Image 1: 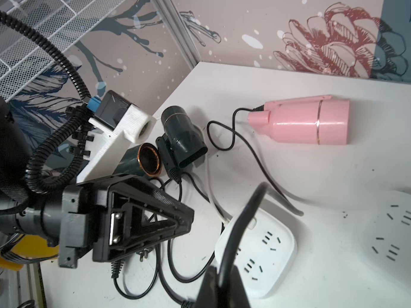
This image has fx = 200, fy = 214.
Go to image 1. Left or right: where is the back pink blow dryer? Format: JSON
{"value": "right"}
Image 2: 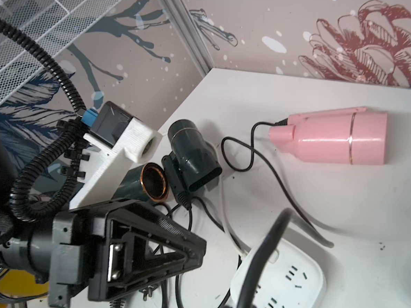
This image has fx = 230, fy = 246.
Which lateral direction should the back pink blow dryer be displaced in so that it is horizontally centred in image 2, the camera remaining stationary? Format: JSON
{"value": "left"}
